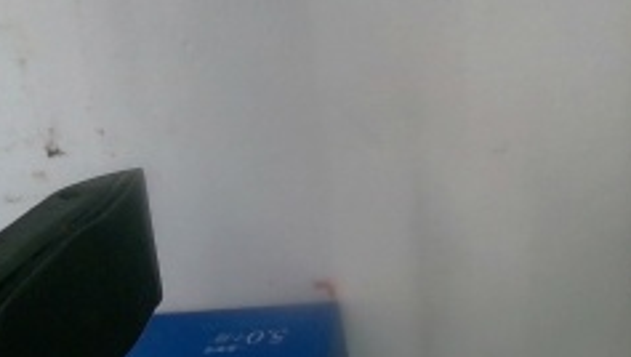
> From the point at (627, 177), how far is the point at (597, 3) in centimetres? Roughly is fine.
The point at (627, 177) and the point at (597, 3) are 7 centimeters apart.
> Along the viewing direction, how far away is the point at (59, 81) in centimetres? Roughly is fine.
Along the camera's viewing axis, the point at (59, 81) is 26 centimeters out.
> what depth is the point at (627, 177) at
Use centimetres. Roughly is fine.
The point at (627, 177) is at a depth of 24 centimeters.
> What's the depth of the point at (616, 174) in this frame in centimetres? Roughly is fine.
From where the picture was taken, the point at (616, 174) is about 24 centimeters away.
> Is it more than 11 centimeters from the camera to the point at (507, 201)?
yes
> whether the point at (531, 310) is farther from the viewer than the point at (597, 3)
yes
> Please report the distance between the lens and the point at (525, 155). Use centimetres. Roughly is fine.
The distance between the lens and the point at (525, 155) is 24 centimeters.
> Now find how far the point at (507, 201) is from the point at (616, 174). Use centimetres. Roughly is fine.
The point at (616, 174) and the point at (507, 201) sit about 5 centimeters from each other.
